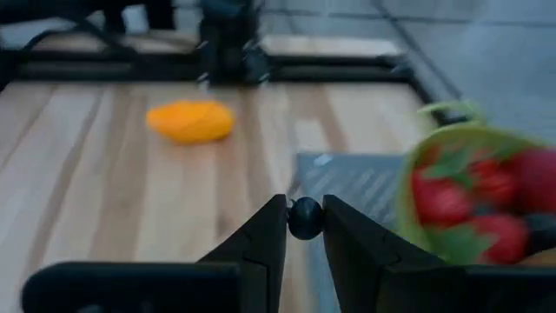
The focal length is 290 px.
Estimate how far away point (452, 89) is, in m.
2.17
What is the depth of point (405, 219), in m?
0.14
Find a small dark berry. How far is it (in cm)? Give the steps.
Position in the image: (304, 217)
Opposite edges: (305, 196), (305, 239)
Span in pixels = 239 − 196 = 43 px
Actual span ≈ 1.6 cm
Distance = focal length × actual span / span in pixels = 290 × 1.6 / 43 = 10.8 cm
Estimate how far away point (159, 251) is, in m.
0.31
